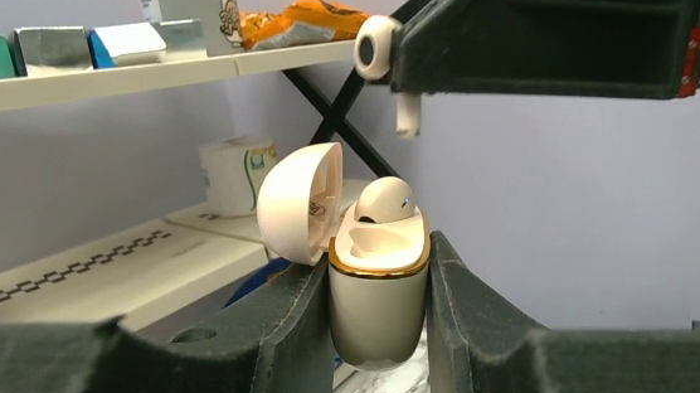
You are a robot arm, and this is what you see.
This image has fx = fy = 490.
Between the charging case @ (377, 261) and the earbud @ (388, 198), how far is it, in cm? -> approximately 2.6 centimeters
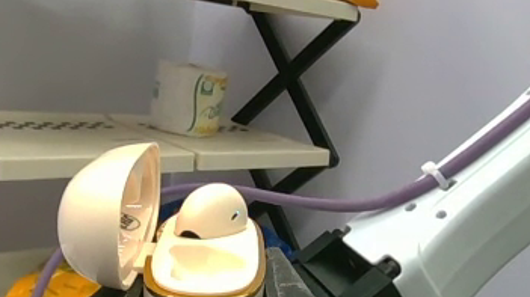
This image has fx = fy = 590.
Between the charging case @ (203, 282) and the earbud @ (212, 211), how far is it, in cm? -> approximately 2.4 centimeters
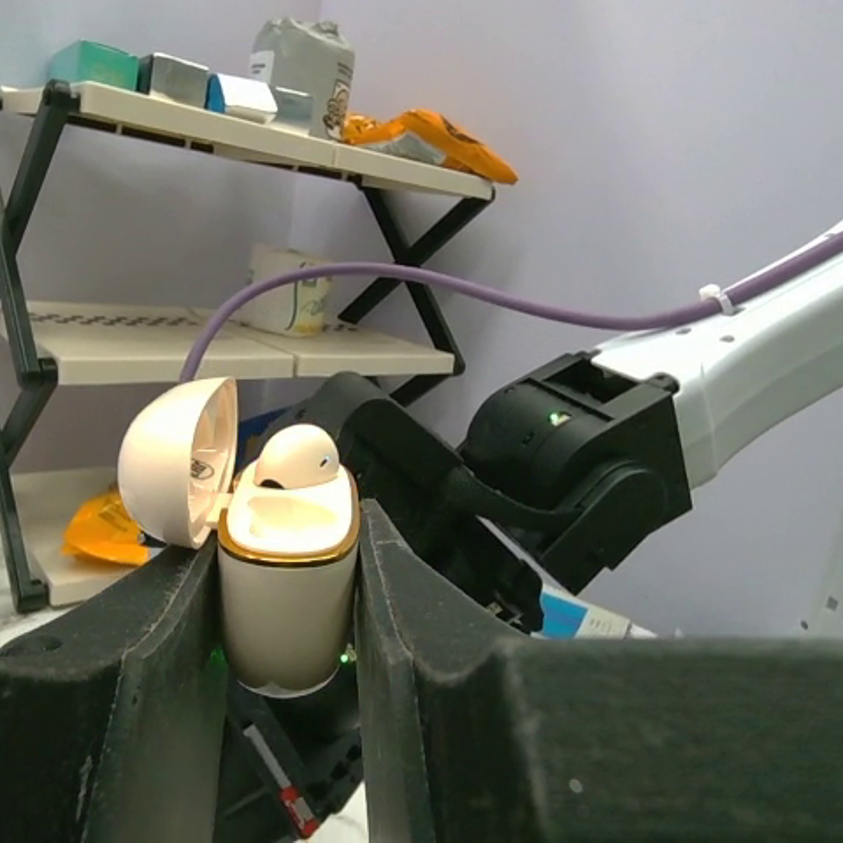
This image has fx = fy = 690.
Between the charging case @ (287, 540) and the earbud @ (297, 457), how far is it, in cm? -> approximately 2.4 centimeters
